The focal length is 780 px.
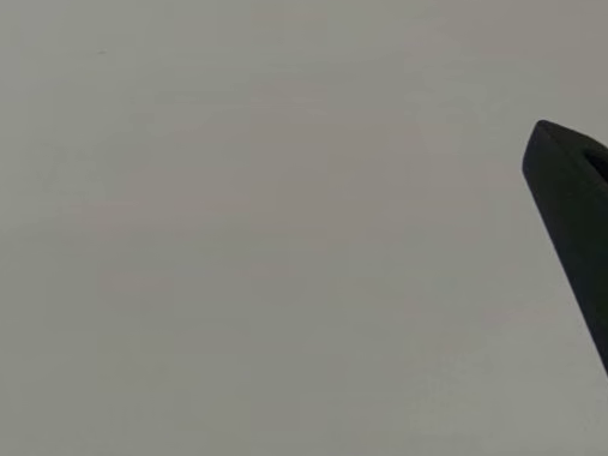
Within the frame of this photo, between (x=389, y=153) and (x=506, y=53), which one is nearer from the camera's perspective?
(x=389, y=153)

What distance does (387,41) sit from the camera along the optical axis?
34.4 centimetres

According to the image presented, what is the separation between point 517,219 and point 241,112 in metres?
0.109

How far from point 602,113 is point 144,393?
0.208 metres

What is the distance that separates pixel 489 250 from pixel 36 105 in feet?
0.593

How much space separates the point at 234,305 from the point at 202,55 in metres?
0.133

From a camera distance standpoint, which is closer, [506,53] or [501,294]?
[501,294]

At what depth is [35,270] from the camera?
247mm

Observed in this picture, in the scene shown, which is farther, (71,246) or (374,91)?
(374,91)

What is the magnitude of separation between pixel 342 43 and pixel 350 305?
0.140 meters

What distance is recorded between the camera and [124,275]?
24.8cm

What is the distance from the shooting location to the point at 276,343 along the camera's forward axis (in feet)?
0.778

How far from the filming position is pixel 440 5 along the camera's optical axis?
0.365 meters

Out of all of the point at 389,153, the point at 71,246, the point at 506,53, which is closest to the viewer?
the point at 71,246

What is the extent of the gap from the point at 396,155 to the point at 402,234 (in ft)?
0.127

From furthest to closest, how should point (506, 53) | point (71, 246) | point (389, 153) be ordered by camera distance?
point (506, 53), point (389, 153), point (71, 246)

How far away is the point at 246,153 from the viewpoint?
0.955ft

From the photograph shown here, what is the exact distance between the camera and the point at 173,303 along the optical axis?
0.797 ft

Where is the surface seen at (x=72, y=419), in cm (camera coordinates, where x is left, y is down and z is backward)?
(6.5, 5.4, -21.5)

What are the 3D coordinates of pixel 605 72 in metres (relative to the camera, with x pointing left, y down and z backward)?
(-0.121, -0.064, -0.337)

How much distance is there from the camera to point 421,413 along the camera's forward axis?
0.744ft

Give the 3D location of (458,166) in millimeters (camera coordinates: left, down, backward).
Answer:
(-54, -23, -293)

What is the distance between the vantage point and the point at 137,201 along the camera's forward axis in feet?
0.889
